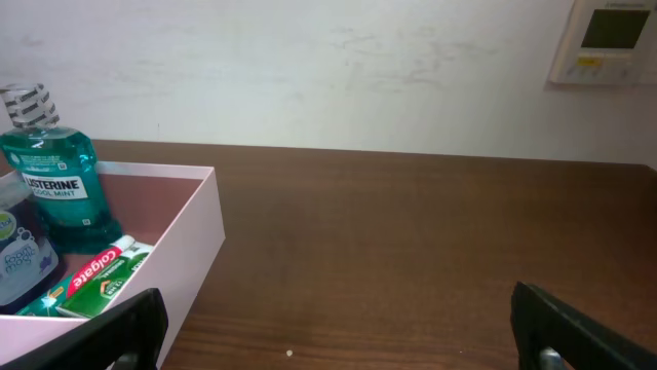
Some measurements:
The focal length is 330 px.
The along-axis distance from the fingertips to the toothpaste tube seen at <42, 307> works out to 12.9 centimeters.
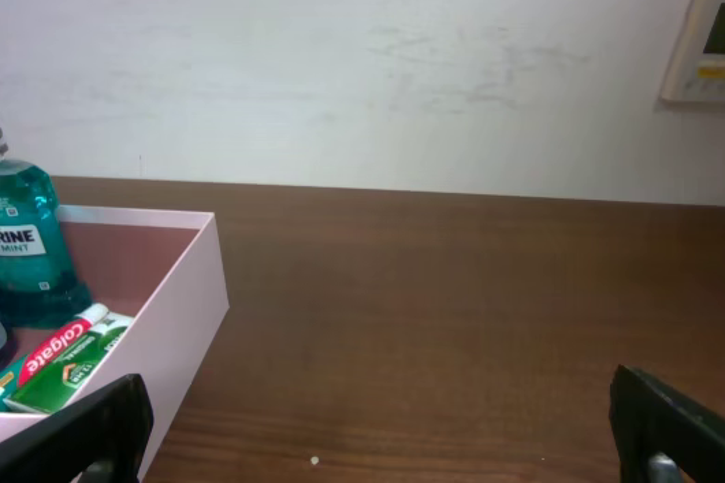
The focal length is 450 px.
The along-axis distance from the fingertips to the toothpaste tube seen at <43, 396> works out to 12.9 centimeters.
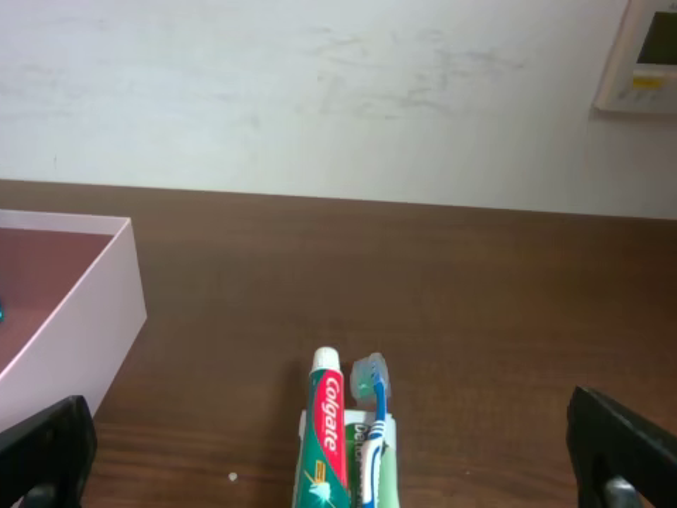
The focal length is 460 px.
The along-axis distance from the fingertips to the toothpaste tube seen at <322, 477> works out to 8.0 centimeters.
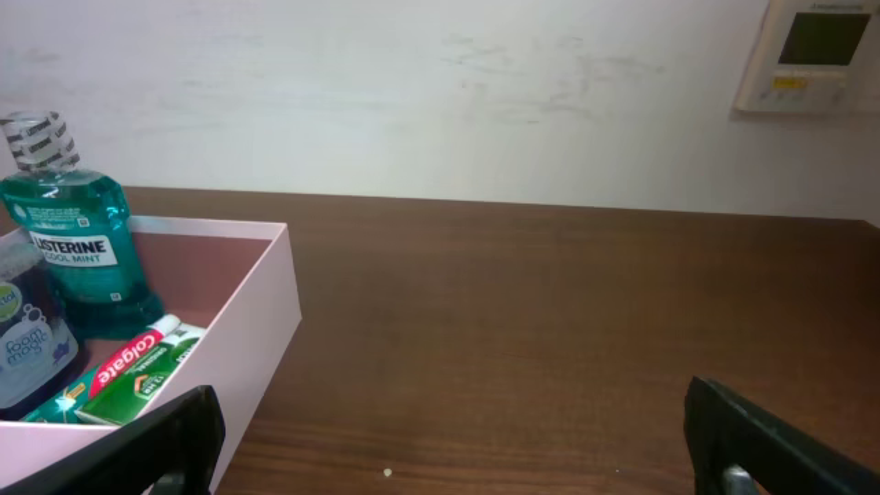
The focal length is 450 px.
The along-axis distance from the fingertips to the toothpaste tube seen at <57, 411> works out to 12.9 centimeters.
